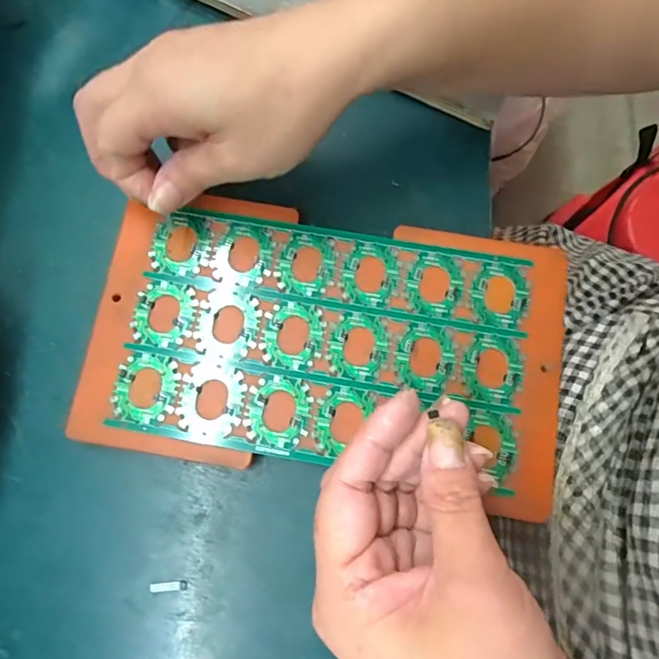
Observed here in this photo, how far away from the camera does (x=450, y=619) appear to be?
15.1 cm

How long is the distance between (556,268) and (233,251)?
0.171 metres

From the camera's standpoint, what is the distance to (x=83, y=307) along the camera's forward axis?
279 mm

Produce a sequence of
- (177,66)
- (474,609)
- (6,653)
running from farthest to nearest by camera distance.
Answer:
(6,653), (177,66), (474,609)

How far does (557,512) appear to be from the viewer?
28.2 cm

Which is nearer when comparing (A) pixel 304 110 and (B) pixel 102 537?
(A) pixel 304 110

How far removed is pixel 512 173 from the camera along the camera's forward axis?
1.048 m

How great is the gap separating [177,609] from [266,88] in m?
0.240

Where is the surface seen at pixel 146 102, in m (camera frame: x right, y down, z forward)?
(-0.074, -0.092, 0.206)

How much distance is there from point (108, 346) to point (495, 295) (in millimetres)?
201

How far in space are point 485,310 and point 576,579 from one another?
0.490ft

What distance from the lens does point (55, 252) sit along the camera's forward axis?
28.6cm

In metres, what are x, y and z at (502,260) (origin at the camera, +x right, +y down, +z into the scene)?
(0.091, -0.037, 0.269)

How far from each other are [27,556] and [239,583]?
0.106 m

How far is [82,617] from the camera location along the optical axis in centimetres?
24.7

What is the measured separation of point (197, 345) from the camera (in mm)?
260

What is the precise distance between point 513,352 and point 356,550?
0.450 ft

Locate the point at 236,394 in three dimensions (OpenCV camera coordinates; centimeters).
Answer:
(-4.6, 3.2, 25.4)

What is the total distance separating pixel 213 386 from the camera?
25.6 cm

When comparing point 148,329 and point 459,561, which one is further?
point 148,329

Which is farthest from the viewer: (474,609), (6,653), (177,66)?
(6,653)

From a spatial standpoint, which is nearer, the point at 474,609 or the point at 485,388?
the point at 474,609

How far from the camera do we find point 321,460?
0.248 metres
